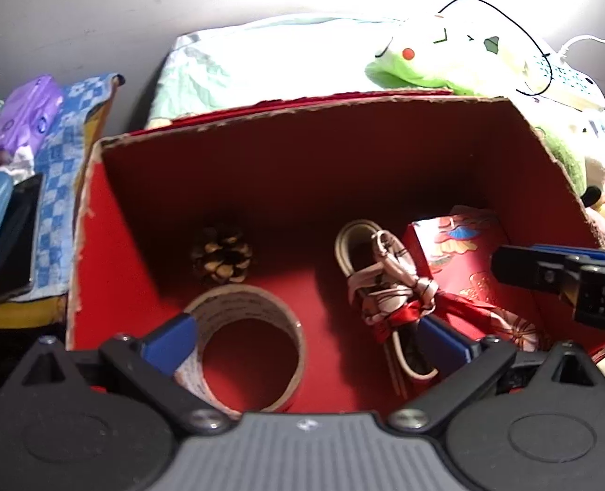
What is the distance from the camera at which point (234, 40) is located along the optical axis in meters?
0.474

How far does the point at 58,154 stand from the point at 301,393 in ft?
1.371

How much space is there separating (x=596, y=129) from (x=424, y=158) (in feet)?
0.838

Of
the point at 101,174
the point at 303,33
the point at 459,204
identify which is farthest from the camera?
the point at 303,33

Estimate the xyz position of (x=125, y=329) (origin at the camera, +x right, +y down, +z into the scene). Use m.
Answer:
(-0.110, 0.053, 0.191)

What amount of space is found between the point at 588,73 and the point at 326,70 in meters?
0.838

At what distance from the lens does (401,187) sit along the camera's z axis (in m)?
0.287

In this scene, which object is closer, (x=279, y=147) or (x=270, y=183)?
(x=279, y=147)

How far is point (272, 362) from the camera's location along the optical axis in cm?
25.1

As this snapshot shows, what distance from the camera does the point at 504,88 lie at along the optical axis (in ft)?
1.184

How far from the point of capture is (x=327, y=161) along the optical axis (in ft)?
0.800

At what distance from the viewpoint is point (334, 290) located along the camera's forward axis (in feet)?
0.916

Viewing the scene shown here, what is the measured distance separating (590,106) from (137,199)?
2.198ft

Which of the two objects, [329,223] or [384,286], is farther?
[329,223]

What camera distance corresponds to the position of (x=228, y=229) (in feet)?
0.866

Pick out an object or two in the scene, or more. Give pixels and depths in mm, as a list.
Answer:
- pine cone [221, 254]: 256 mm
- red box [328, 165]: 248 mm
- red printed packet [462, 250]: 249 mm
- tape roll [248, 333]: 261 mm

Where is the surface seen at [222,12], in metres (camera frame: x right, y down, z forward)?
(-0.142, -0.401, 0.492)

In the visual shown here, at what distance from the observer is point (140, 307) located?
0.226m
